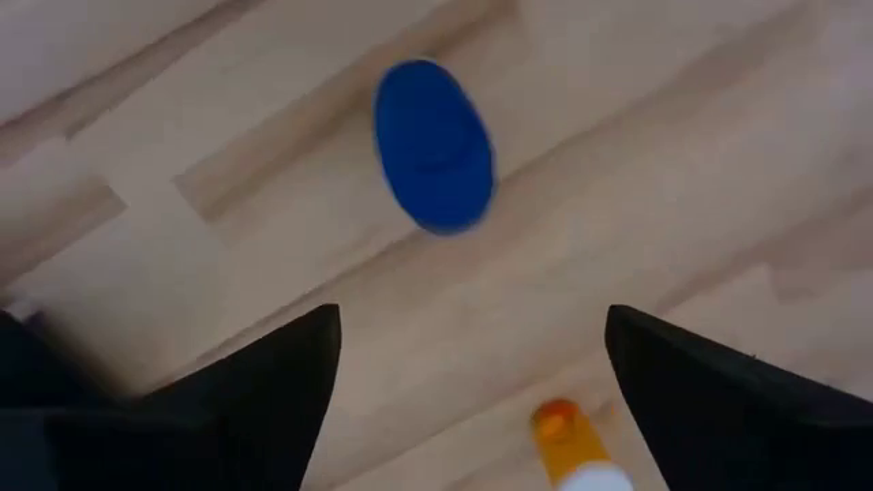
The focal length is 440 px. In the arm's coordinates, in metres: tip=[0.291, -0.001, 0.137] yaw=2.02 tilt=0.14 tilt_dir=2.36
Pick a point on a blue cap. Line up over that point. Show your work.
Blue cap: pixel (434, 142)
Spot straight below the gripper: (423, 205)
Gap right in the image ≈ -0.005 m (measured parallel to the ground, though from here the point appears right of the landing spot)
Gap up in the image ≈ 0.041 m
Image right, in the arm's axes = (cos(yaw), sin(yaw)) = (cos(2.02), sin(2.02)) = (-0.434, 0.901)
Image up, in the arm's axes = (-sin(yaw), cos(yaw)) = (-0.901, -0.434)
Move = gap right × image right + gap up × image up = -0.005 × (-0.434, 0.901) + 0.041 × (-0.901, -0.434) = (-0.035, -0.022) m
Goal = tip + move = (0.291, -0.001) + (-0.035, -0.022) = (0.256, -0.023) m
Length of the move = √((-0.035)² + (-0.022)²) = 0.041 m
Lined up before moving (within 0.02 m)? 0.041 ≥ 0.02, so no
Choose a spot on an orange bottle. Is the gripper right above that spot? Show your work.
Orange bottle: pixel (573, 448)
Spot straight below the gripper: (423, 205)
Gap right in the image ≈ 0.088 m
Gap up in the image ≈ -0.148 m
Image right, in the arm's axes = (cos(yaw), sin(yaw)) = (cos(2.02), sin(2.02)) = (-0.434, 0.901)
Image up, in the arm's axes = (-sin(yaw), cos(yaw)) = (-0.901, -0.434)
Move = gap right × image right + gap up × image up = 0.088 × (-0.434, 0.901) + (-0.148) × (-0.901, -0.434) = (0.095, 0.144) m
Goal = tip + move = (0.291, -0.001) + (0.095, 0.144) = (0.386, 0.143) m
Length of the move = √(0.095² + 0.144²) = 0.173 m
Lined up (within 0.02 m)? 0.173 ≥ 0.02, so no
